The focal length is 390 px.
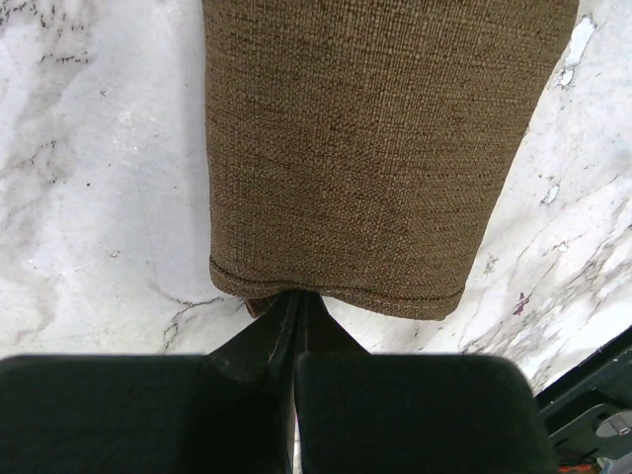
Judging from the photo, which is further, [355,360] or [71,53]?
[71,53]

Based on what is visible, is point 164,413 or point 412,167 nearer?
point 164,413

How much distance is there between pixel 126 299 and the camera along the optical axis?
0.142m

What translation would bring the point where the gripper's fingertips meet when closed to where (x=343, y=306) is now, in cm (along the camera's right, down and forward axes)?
(1.7, 0.8, 1.3)

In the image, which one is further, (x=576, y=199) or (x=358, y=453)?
(x=576, y=199)

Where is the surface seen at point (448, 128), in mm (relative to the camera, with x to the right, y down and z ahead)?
(31, -27, 94)

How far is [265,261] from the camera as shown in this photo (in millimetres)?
116

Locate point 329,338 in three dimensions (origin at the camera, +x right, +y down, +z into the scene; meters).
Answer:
(0.002, 0.022, 0.090)

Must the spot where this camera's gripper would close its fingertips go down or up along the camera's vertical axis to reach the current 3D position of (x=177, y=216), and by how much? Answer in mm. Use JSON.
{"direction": "up", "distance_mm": 27}

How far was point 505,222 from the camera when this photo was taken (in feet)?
0.497

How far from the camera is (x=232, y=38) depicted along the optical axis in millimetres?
84

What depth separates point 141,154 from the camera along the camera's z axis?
114 mm

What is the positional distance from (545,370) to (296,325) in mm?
185

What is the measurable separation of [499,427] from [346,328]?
5.60 inches

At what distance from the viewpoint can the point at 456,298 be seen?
0.130 metres

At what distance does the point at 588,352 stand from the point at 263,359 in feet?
0.705

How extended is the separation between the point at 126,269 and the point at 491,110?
0.124 metres

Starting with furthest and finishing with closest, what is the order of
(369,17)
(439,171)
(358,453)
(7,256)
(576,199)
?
(576,199) > (7,256) > (439,171) > (369,17) > (358,453)

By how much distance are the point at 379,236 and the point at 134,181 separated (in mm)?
76

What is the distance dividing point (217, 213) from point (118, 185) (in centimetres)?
3.4

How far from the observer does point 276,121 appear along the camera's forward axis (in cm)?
9.3

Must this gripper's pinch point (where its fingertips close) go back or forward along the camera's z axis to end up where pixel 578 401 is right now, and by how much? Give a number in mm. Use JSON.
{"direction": "forward", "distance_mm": 95}

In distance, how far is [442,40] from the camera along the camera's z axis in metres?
0.083

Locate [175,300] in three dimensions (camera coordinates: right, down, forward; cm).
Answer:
(-5.5, 2.2, 14.6)

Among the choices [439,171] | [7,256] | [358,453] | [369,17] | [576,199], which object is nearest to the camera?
[358,453]

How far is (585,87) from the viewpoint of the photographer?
0.410ft

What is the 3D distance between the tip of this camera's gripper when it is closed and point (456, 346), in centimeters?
9.1
